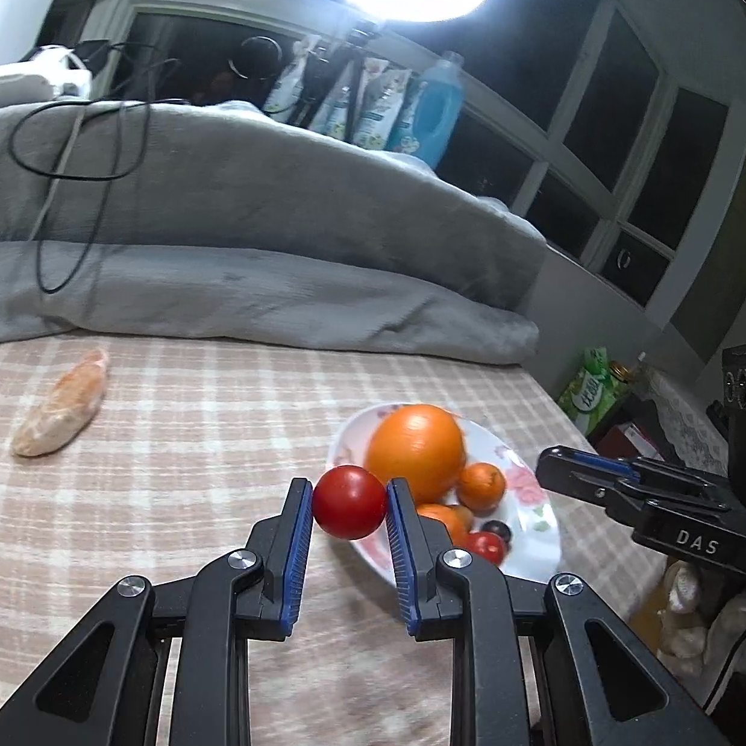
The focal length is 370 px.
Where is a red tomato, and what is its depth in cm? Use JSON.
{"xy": [349, 502], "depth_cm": 11.0}
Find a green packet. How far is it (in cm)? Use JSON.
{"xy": [592, 388], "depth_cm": 70.1}
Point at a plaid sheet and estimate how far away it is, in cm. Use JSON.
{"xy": [116, 535], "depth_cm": 16.0}
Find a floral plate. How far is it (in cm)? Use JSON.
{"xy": [535, 517], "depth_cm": 24.5}
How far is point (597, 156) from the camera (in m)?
1.207
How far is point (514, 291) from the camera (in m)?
0.499
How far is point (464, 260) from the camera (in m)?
0.433
